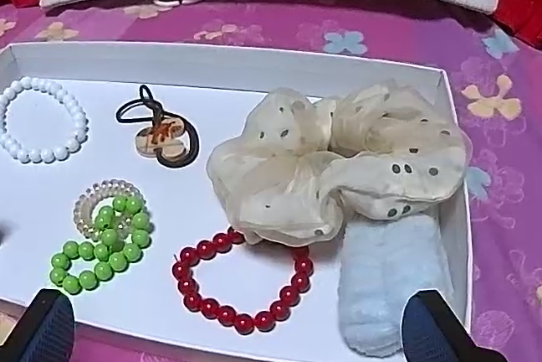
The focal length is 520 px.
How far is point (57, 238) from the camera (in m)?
0.29
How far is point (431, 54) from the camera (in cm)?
39.2
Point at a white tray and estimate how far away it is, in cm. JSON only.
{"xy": [214, 85], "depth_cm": 37.3}
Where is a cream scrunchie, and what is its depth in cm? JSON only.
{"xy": [376, 152], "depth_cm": 24.8}
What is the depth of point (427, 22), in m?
0.42
